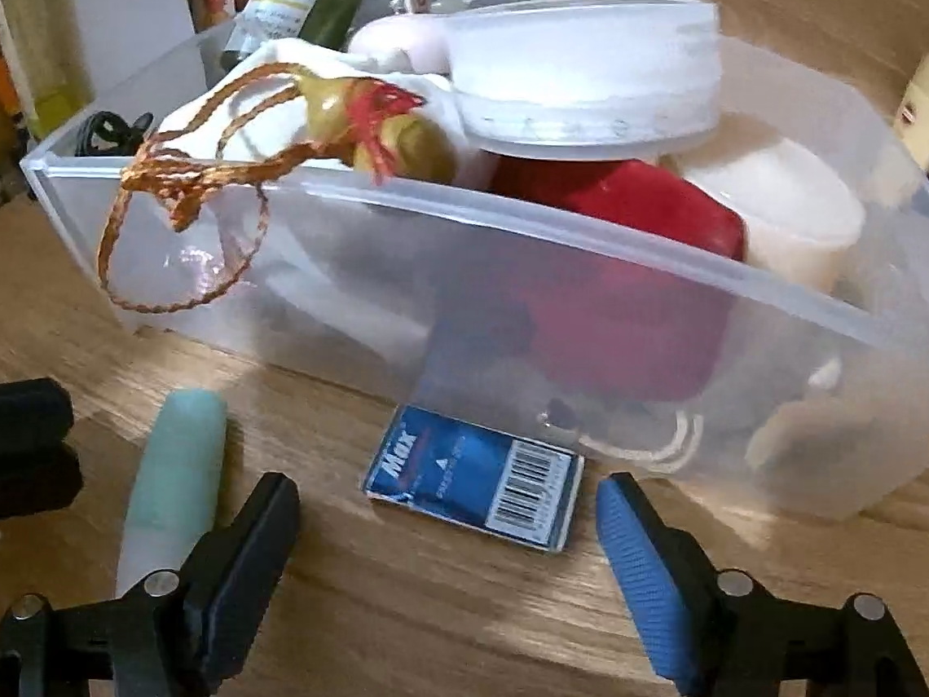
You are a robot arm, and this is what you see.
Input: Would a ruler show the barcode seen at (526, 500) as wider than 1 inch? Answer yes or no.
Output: No
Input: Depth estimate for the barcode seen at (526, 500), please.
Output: 116 millimeters.
